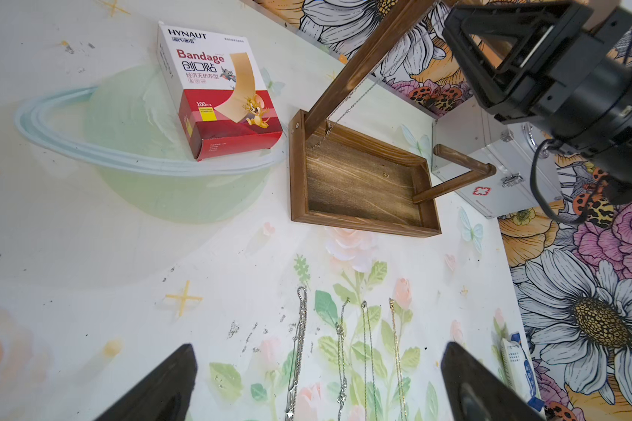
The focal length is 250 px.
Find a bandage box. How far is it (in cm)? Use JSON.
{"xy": [211, 73], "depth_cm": 29.1}
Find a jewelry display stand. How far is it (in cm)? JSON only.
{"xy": [361, 184], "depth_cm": 44.3}
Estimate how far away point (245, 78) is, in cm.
31.6
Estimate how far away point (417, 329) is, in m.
0.427
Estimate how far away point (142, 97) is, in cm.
28.5
